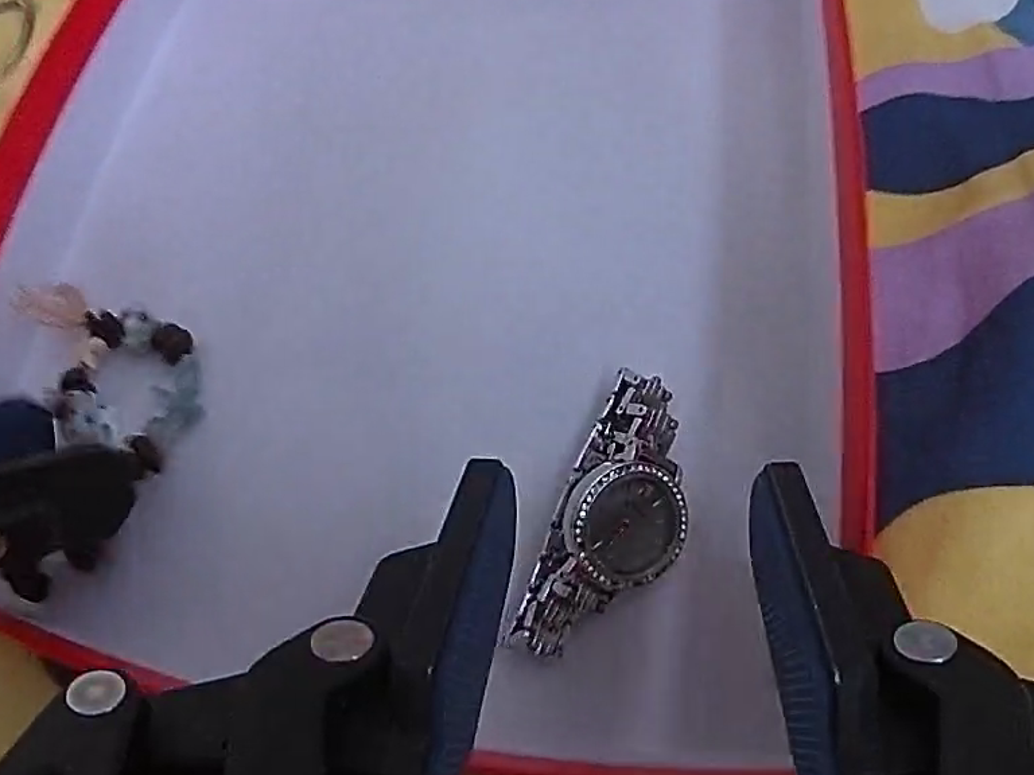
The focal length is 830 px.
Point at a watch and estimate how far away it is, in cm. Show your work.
Location: (615, 536)
Opposite edges: (558, 502), (681, 551)
Apparent size = sqrt((681 - 558)^2 + (551 - 502)^2) = 132 px
Real size: about 2.4 cm
Depth = focal length * real size / apparent size = 830 * 2.4 / 132 = 15.1 cm
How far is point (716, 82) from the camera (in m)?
0.207
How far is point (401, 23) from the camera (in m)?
0.225
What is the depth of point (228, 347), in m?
0.175
